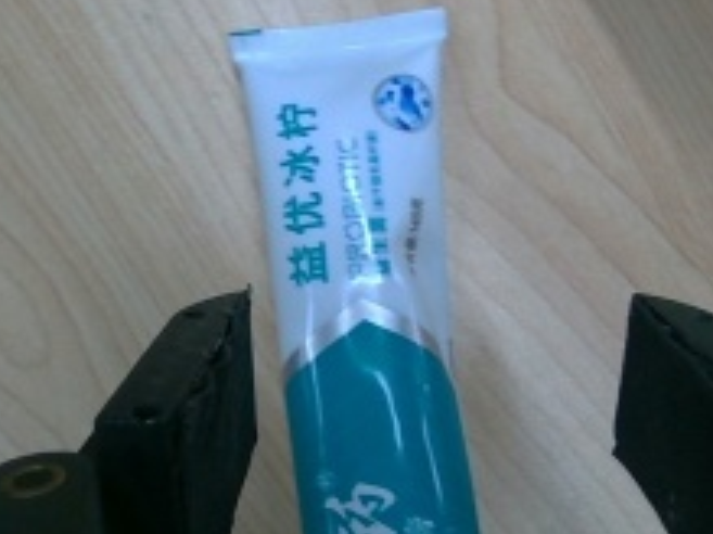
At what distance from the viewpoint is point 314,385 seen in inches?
5.20

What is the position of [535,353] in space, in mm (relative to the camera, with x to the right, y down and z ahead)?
(39, 19, 154)

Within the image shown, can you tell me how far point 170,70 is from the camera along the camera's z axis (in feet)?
0.524

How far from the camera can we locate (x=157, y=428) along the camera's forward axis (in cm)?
6.8

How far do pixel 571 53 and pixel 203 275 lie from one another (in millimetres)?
97

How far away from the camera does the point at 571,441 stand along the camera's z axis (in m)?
0.151

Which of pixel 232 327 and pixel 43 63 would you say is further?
pixel 43 63

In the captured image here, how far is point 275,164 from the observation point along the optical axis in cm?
14.3

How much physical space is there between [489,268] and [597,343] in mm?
29

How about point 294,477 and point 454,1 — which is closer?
point 294,477

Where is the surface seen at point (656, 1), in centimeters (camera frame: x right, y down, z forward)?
(7.0, -6.2, 16.5)

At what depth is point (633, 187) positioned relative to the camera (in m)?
0.159

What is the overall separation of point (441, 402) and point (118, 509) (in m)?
0.076

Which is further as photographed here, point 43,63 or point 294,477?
point 43,63

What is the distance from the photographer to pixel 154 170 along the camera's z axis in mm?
156

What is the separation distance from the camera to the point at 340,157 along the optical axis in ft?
0.460

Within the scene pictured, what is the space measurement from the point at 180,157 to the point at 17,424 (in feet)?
0.217

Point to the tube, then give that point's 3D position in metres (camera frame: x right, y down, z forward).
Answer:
(353, 183), at (0.000, -0.016, 0.139)
